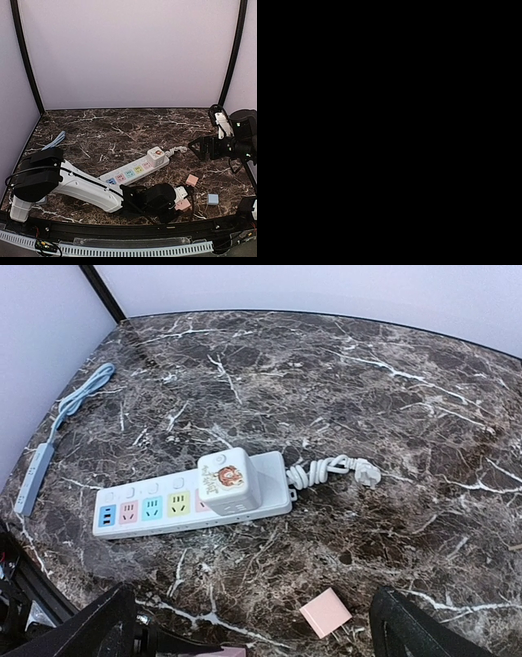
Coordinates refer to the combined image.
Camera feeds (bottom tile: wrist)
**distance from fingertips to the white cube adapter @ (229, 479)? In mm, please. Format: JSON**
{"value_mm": 201}

